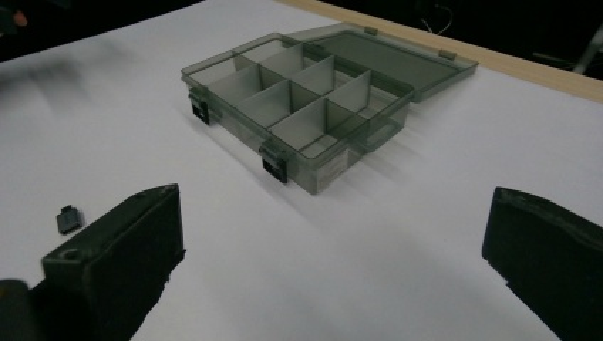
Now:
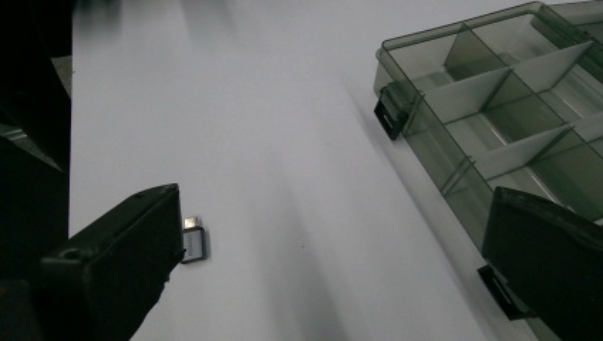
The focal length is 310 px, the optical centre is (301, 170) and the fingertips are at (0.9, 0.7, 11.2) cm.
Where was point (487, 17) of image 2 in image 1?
[247, 45]
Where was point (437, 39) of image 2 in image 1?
[220, 63]
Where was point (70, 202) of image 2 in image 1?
out of view
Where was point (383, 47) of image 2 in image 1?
[183, 73]
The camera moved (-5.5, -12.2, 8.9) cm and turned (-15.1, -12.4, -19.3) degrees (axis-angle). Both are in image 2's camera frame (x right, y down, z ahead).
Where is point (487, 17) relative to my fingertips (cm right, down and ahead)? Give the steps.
Match in image 1: (247, 45)
Lens distortion: small
Corrected for the turn = (247, 45) rotated by (15.1, 12.4, 19.3) degrees = (377, -64)
Disparity in x = 377 − 487 = -110 px
Pixels from centre = 377 − 301 = 76 px
Depth = (focal length × move right − pixels from centre × move ahead) ÷ disparity = (310 × (-5.5) − 76 × 8.9) ÷ (-110) = (-1705 − 676.4) ÷ (-110) = -2381.4 ÷ (-110) = 21.6 cm
Right of the camera ≈ 13.1 cm
Down from the camera ≈ -10.8 cm
From the fingertips = (right, down, depth) − fingertips = (13.1, -10.8, 21.6) − (0.9, 0.7, 11.2) = (12.2, -11.5, 10.4) cm
Would the fingertips close on that exact spot? no
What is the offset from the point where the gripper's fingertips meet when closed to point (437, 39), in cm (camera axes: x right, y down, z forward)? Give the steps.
Match in image 1: (220, 63)
Lens distortion: small
Corrected for the turn = (220, 63) rotated by (15.1, 12.4, 19.3) degrees = (341, -48)
Disparity in x = 341 − 437 = -96 px
Pixels from centre = 341 − 301 = 40 px
Depth = (focal length × move right − pixels from centre × move ahead) ÷ disparity = (310 × (-5.5) − 40 × 8.9) ÷ (-96) = (-1705 − 356) ÷ (-96) = -2061 ÷ (-96) = 21.5 cm
Right of the camera = (x − centre x) × depth ÷ focal length = (437 − 301) × 21.5 ÷ 310 = 9.4 cm
Down from the camera = (y − centre y) × depth ÷ focal length = (39 − 170) × 21.5 ÷ 310 = -9.1 cm
From the fingertips = (right, down, depth) − fingertips = (9.4, -9.1, 21.5) − (0.9, 0.7, 11.2) = (8.5, -9.8, 10.3) cm
Would the fingertips close on that exact spot? no
